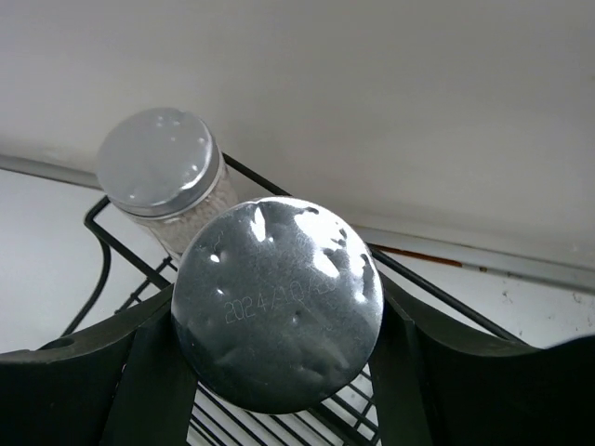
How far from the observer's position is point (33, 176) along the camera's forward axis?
1.732ft

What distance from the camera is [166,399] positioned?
98 millimetres

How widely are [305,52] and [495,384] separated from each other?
25.9 cm

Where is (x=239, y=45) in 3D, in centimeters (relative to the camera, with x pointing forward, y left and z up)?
(27.1, 4.4, 13.3)

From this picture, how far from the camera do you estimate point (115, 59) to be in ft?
1.027

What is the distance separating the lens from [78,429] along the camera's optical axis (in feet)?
0.208

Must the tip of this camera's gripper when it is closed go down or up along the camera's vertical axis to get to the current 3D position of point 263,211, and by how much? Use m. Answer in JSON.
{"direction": "up", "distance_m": 0.023}

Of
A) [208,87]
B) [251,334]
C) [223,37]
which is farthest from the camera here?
[208,87]

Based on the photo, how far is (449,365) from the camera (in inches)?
2.41

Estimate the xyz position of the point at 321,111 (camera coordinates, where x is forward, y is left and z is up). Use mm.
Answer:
(313, -19, 98)

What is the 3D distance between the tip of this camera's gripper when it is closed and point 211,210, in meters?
0.051

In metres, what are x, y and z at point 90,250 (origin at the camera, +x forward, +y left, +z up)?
(0.473, 0.271, -0.032)

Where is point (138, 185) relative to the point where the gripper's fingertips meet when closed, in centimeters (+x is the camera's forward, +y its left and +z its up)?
(1.8, 6.8, 3.8)

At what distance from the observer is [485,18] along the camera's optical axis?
210 millimetres

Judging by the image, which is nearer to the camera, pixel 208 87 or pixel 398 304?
pixel 398 304

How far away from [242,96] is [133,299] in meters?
0.271

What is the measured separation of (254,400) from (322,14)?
0.752ft

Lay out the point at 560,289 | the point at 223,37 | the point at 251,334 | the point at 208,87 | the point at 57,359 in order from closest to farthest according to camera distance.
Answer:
the point at 57,359 → the point at 251,334 → the point at 223,37 → the point at 208,87 → the point at 560,289

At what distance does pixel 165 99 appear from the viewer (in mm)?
347

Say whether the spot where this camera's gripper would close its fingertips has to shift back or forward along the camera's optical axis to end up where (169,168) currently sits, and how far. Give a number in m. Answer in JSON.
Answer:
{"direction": "forward", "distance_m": 0.020}

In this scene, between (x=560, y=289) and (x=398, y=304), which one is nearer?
(x=398, y=304)

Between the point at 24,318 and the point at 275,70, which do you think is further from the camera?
the point at 24,318

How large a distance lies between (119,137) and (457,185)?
12.02 inches

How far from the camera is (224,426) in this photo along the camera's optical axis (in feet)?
1.255

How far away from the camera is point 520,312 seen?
0.422m

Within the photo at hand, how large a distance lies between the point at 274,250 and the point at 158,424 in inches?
2.08

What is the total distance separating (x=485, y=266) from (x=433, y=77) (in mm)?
283
